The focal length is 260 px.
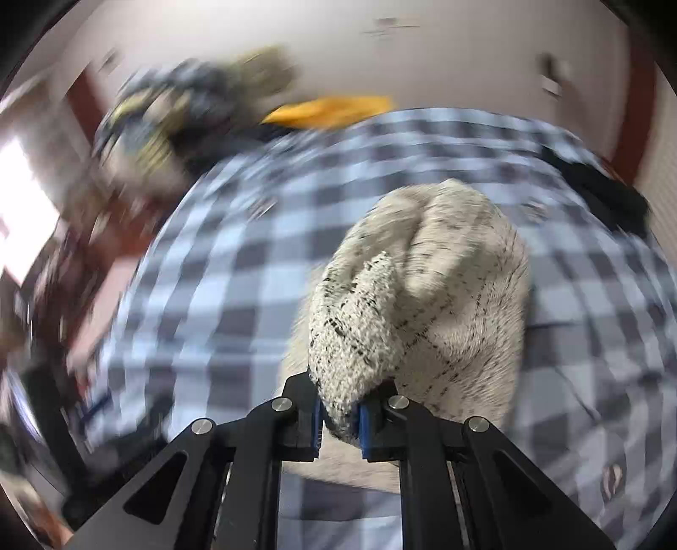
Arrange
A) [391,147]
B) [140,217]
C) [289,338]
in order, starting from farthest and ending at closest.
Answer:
[140,217], [391,147], [289,338]

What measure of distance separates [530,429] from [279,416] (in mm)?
264

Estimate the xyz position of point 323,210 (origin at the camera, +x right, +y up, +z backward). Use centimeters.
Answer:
(-2.5, 13.3, -43.5)

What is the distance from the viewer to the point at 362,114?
65.7 centimetres

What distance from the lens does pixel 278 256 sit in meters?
0.386

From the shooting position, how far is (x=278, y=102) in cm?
144.9

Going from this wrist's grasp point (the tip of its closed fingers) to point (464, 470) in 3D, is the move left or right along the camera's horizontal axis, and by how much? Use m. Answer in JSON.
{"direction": "right", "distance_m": 0.033}

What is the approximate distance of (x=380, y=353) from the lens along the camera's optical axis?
8.0 cm

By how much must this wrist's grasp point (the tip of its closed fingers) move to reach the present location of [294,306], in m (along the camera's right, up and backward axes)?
(-0.056, 0.014, -0.194)

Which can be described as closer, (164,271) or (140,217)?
(164,271)

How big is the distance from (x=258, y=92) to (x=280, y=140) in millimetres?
1171

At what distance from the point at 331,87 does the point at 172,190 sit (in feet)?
4.118

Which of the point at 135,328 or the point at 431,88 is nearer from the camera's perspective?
the point at 135,328

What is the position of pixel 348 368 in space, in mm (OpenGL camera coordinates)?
(3, -25, -78)

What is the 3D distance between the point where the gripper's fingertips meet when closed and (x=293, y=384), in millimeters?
46

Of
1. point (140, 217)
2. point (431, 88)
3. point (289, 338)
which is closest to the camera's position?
point (289, 338)

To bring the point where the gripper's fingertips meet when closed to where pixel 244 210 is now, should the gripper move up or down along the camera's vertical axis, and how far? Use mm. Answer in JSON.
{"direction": "up", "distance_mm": 198}

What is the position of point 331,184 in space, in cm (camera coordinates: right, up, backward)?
(-1.2, 20.5, -48.7)

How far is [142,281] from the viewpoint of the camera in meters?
0.432

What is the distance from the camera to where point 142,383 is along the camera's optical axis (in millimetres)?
287

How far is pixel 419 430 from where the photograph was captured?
2.37 inches

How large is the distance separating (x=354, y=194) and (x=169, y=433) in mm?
480

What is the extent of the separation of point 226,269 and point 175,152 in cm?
148.3

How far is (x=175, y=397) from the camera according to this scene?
272 millimetres

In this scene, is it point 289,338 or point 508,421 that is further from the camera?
point 289,338

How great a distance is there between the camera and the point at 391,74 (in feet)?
4.363

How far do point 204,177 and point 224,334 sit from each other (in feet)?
1.977
